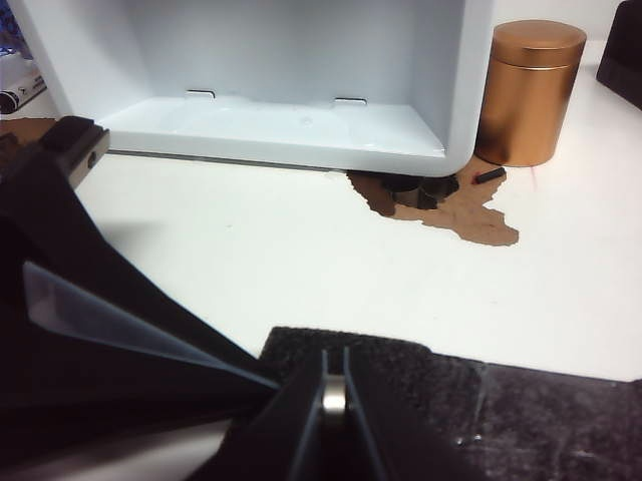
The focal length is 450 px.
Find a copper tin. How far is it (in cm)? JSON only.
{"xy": [529, 90], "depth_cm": 22.3}
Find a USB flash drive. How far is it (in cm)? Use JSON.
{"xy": [333, 396], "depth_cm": 9.1}
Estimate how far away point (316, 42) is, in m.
0.257
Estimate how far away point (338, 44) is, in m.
0.255
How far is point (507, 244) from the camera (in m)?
0.207
